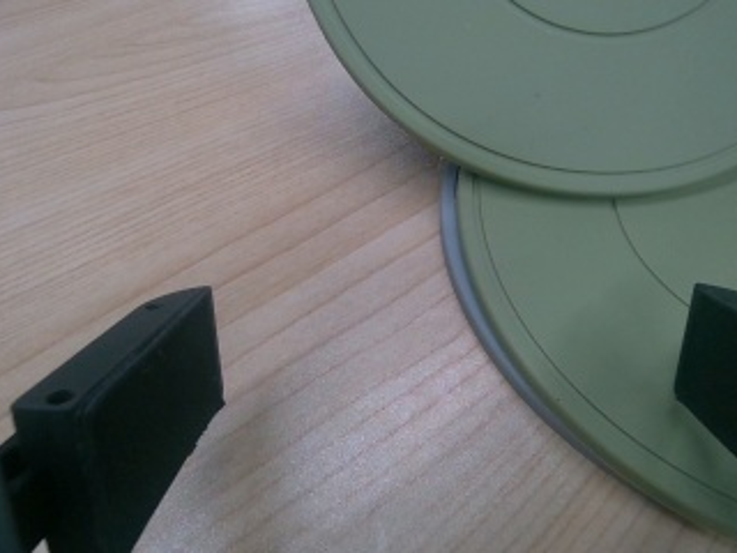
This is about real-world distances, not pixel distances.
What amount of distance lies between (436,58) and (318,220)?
52mm

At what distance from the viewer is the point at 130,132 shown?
160mm

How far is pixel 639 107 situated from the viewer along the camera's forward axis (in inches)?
5.12

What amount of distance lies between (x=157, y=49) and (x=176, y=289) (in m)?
0.102

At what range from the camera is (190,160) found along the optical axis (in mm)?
153

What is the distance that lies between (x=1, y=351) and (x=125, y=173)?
0.058 metres

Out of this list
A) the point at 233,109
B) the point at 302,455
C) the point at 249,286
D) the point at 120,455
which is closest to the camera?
the point at 120,455

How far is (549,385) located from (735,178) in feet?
0.271

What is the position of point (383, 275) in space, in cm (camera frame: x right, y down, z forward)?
(0.4, 0.0, 13.0)

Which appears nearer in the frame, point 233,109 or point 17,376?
point 17,376

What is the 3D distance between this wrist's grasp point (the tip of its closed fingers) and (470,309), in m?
0.011

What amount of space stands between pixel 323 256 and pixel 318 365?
0.030 metres

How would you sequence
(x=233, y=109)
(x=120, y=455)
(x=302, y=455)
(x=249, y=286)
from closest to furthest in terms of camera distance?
(x=120, y=455) < (x=302, y=455) < (x=249, y=286) < (x=233, y=109)

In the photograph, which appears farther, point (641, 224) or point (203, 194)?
point (203, 194)

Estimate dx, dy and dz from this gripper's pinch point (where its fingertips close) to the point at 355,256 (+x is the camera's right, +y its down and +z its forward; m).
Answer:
(-0.019, -0.013, 0.020)

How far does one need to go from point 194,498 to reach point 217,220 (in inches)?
2.83

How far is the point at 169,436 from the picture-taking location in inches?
2.87

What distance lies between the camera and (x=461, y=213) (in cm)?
12.8

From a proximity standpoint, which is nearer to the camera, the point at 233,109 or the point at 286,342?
the point at 286,342

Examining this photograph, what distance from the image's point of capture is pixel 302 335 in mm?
122

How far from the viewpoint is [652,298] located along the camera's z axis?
0.367 feet

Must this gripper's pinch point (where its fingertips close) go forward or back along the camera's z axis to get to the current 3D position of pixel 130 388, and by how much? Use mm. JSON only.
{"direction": "back", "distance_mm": 49}

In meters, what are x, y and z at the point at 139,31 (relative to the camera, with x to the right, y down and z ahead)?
(-0.085, -0.091, 0.188)

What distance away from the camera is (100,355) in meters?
0.066

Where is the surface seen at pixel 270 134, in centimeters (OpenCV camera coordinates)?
(-3.0, -4.4, 15.8)

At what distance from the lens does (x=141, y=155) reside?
15.5cm

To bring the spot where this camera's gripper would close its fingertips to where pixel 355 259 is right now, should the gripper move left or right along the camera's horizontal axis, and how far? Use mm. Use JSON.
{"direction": "left", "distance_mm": 19}
